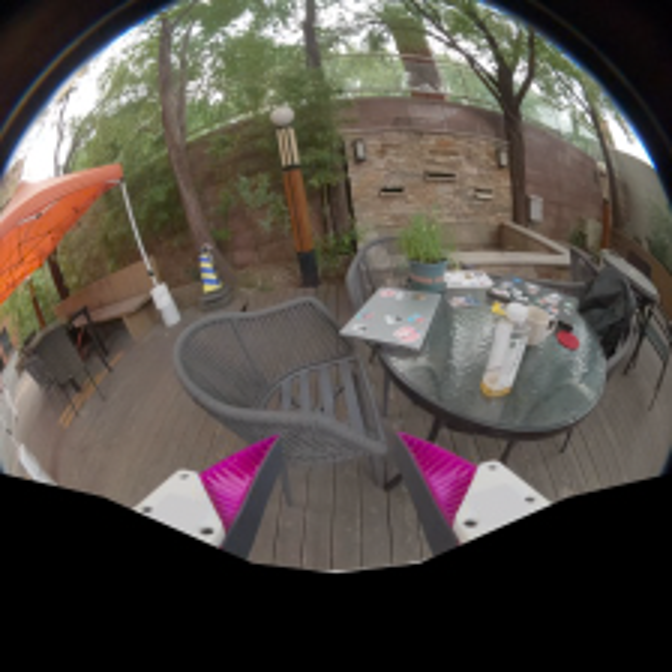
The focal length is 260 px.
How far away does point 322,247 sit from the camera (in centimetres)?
342.4

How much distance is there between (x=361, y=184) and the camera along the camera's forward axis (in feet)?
10.26

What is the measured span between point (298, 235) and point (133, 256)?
7.952ft

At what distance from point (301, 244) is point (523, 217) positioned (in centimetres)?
350.1

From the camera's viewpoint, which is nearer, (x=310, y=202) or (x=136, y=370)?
(x=136, y=370)

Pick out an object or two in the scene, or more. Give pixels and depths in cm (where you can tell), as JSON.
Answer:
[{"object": "wooden deck", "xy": [151, 421], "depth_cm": 140.1}, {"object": "gray chair", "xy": [277, 367], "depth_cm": 103.1}, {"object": "lamp post", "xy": [292, 187], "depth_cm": 231.0}, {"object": "round glass counter", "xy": [451, 382]}, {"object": "brick wall", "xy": [451, 166], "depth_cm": 287.7}, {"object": "orange umbrella", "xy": [52, 217]}]

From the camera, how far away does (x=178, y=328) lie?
2566mm

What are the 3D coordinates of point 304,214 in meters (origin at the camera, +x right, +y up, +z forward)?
(-0.342, 1.236, 2.491)

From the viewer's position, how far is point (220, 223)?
9.923 ft

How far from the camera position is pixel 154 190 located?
2205 millimetres

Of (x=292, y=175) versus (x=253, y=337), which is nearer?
(x=253, y=337)

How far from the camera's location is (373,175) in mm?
3048

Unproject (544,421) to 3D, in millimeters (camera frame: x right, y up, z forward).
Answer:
(409, -172, 370)

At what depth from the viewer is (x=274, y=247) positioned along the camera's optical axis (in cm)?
340.5

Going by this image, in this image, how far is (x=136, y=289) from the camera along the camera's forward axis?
2.54m

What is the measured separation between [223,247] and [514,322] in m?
3.84

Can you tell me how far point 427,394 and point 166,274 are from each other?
3919mm

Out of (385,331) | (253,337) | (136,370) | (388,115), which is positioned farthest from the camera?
(388,115)
